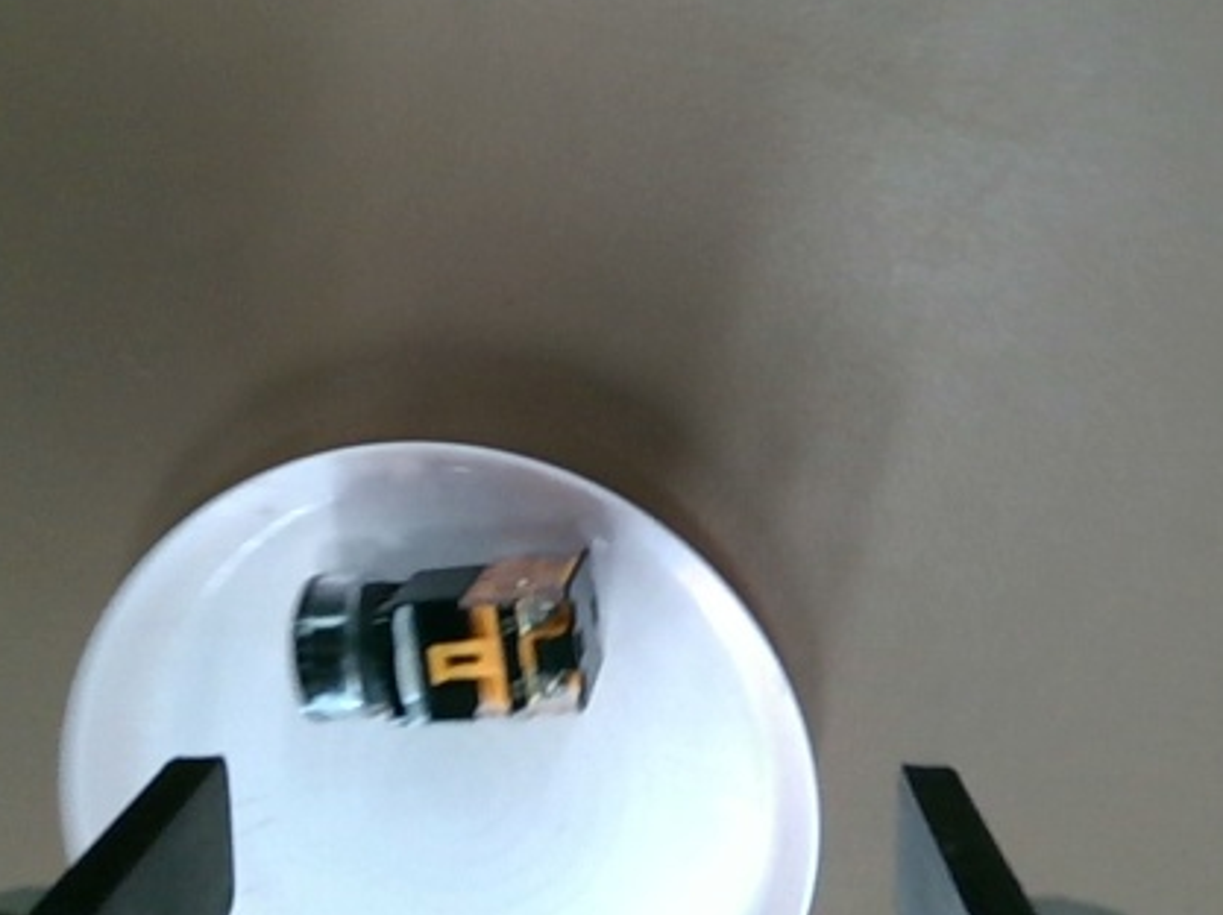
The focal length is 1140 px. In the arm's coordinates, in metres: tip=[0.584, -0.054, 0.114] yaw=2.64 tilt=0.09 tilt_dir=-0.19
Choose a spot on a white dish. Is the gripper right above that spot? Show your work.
White dish: pixel (673, 904)
Where the gripper would land: (640, 561)
Gap right in the image: about 0.007 m
Gap up in the image: about -0.091 m
Image right, in the arm's axes = (cos(yaw), sin(yaw)) = (cos(2.64), sin(2.64)) = (-0.877, 0.481)
Image up, in the arm's axes = (-sin(yaw), cos(yaw)) = (-0.481, -0.877)
Move = gap right * image right + gap up * image up = 0.007 * (-0.877, 0.481) + (-0.091) * (-0.481, -0.877) = (0.038, 0.083) m
New position = tip + move = (0.584, -0.054) + (0.038, 0.083) = (0.622, 0.029) m
Length of the move = sqrt(0.038^2 + 0.083^2) = 0.091 m
Lined up (within 0.02 m)? 0.091 >= 0.02, so no
